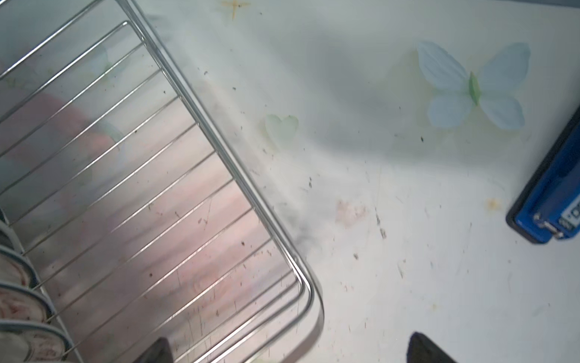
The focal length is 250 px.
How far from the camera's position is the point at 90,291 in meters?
0.238

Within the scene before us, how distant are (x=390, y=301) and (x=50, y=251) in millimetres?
338

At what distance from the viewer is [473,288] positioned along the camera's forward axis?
224 millimetres

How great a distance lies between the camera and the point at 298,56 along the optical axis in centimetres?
26.6

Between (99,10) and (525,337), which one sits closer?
(525,337)

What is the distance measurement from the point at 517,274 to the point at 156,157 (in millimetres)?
357

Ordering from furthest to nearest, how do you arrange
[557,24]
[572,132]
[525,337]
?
1. [557,24]
2. [572,132]
3. [525,337]

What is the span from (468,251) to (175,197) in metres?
0.283

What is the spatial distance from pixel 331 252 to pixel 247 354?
11.9cm

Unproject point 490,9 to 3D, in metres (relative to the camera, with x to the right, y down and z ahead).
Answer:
(0.196, -0.157, 0.266)

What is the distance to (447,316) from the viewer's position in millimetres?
220

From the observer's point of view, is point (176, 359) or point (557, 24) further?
point (557, 24)

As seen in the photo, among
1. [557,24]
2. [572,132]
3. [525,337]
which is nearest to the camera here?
[525,337]

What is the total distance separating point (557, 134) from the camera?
0.795ft

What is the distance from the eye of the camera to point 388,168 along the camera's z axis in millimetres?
244

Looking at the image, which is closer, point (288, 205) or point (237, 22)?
point (288, 205)

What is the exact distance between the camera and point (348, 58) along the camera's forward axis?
263 millimetres

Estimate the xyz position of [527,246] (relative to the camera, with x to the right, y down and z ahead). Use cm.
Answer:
(21.7, 5.6, 22.7)

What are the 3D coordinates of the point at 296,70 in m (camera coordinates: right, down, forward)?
(0.007, -0.102, 0.264)

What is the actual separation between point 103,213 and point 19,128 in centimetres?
12.9

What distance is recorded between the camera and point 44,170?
0.853 feet

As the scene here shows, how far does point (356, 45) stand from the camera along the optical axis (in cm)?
26.5

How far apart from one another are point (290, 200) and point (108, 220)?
0.605 feet
